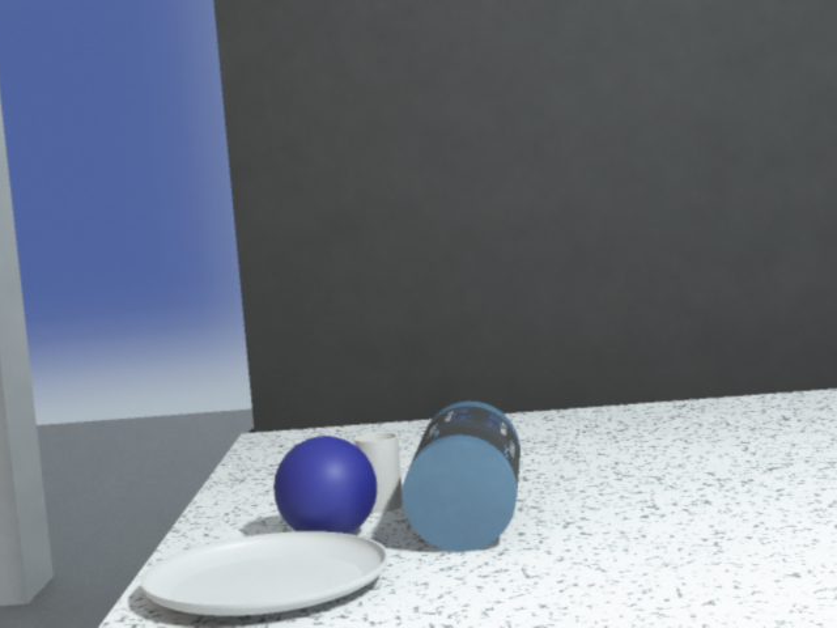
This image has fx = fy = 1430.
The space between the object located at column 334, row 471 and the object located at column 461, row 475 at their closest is 21 millimetres.
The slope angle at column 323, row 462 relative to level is 48 deg.
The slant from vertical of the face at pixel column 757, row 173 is 0 deg.
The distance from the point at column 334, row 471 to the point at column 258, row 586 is 101 millimetres.
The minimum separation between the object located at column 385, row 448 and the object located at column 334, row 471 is 32 millimetres.
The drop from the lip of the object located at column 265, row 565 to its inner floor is 11 millimetres.
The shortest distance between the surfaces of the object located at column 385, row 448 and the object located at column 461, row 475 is 14 millimetres.
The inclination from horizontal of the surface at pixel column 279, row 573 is 0 deg.
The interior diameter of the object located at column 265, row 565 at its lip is 139 millimetres.
